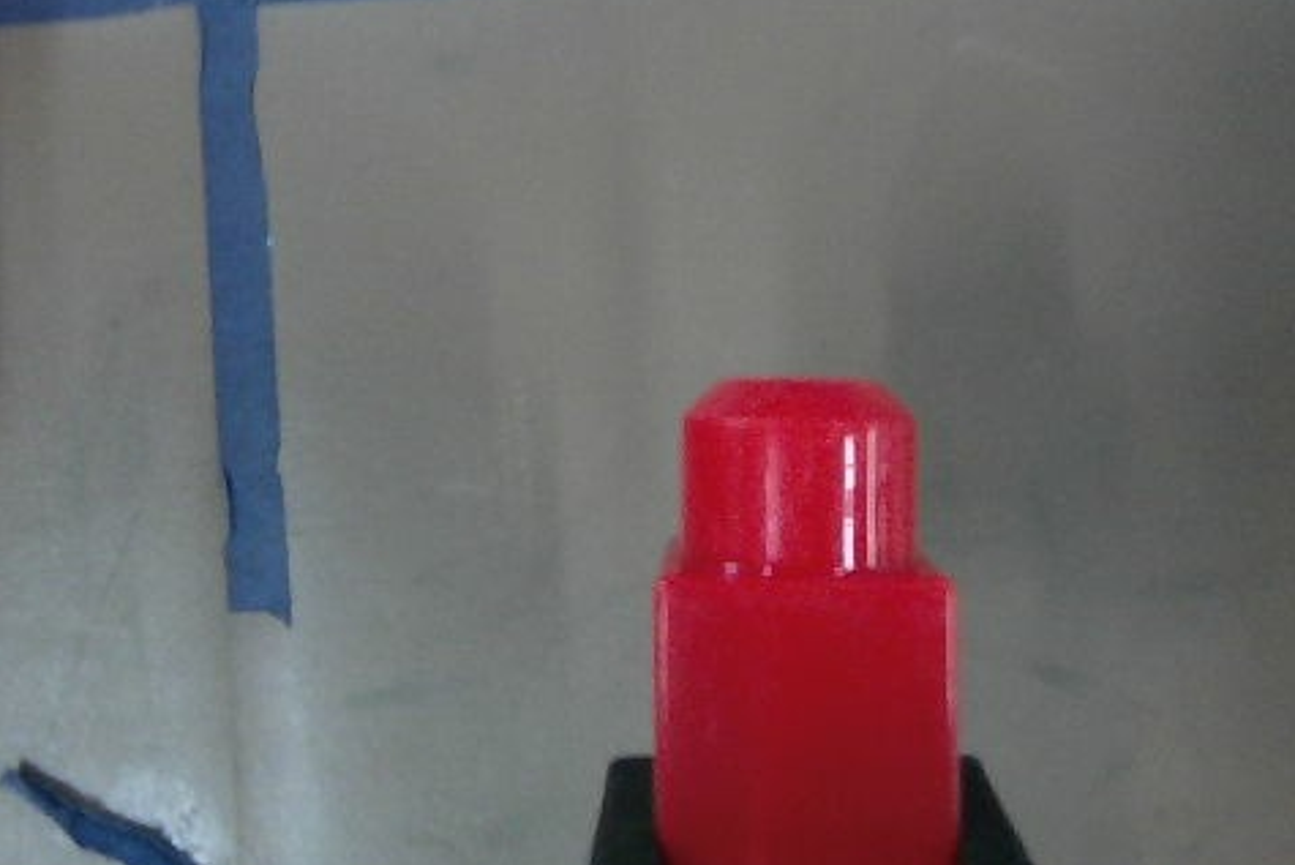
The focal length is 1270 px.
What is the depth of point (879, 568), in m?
0.137
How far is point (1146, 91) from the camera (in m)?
0.212
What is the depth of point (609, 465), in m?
0.209
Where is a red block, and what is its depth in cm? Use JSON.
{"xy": [808, 800], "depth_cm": 13.1}
